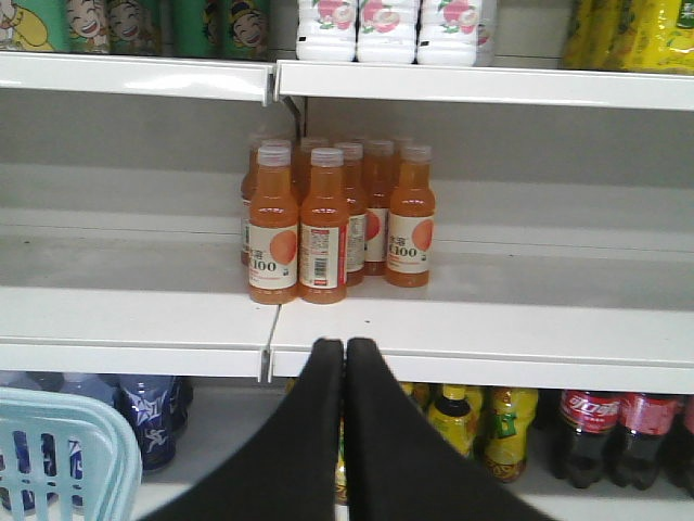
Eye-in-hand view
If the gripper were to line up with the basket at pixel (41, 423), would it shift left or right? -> Left
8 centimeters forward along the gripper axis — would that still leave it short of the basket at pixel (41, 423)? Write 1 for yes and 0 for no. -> 1
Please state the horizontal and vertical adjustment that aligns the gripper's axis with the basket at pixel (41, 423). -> Left: 18.5 centimeters / down: 15.3 centimeters
